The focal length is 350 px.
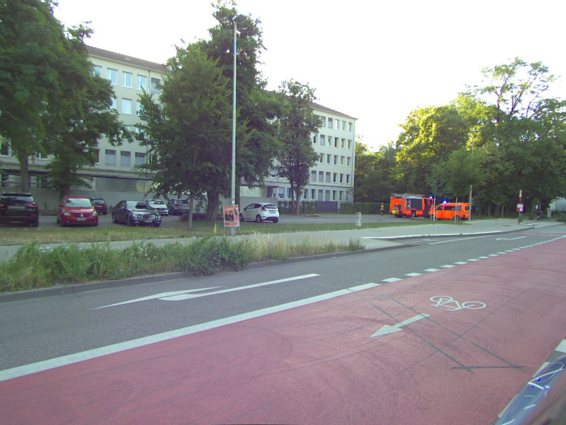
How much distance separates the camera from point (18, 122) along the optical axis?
466 inches

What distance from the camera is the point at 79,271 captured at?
255 inches

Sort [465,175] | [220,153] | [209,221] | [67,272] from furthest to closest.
[465,175], [209,221], [220,153], [67,272]

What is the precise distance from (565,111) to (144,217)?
54524 mm

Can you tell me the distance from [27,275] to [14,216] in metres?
12.3

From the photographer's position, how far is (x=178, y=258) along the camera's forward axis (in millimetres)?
8014

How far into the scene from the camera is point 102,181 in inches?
1308

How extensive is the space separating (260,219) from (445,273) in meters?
17.8

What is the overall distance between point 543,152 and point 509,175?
4493 millimetres

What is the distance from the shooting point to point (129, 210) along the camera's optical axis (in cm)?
1897

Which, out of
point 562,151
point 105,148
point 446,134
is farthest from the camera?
point 446,134

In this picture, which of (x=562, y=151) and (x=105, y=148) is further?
(x=562, y=151)

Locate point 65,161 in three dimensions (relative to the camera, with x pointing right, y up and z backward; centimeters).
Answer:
(-1852, 416, -2866)

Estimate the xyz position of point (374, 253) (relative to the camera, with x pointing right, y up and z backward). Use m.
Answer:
(3.07, -1.32, -12.21)

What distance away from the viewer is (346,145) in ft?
222

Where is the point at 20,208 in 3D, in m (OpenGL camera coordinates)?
(-12.25, 0.17, -15.56)

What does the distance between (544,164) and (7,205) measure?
184 ft

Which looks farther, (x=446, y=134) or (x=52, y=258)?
(x=446, y=134)

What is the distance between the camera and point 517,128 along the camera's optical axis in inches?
1831

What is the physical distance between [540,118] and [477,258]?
4474 cm

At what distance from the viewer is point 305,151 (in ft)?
136

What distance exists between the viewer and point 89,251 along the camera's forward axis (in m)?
7.11

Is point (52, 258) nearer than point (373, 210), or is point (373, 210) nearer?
point (52, 258)
